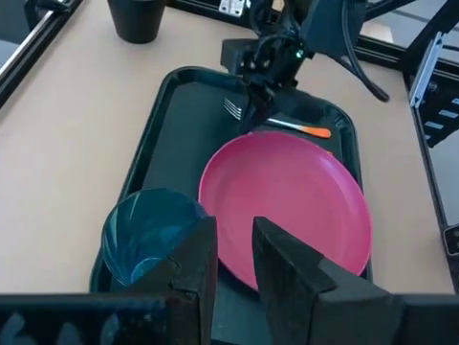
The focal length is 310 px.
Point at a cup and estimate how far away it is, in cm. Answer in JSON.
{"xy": [135, 13], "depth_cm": 59.0}
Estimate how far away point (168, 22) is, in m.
0.719
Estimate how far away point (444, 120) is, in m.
0.850
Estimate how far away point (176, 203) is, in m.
0.287
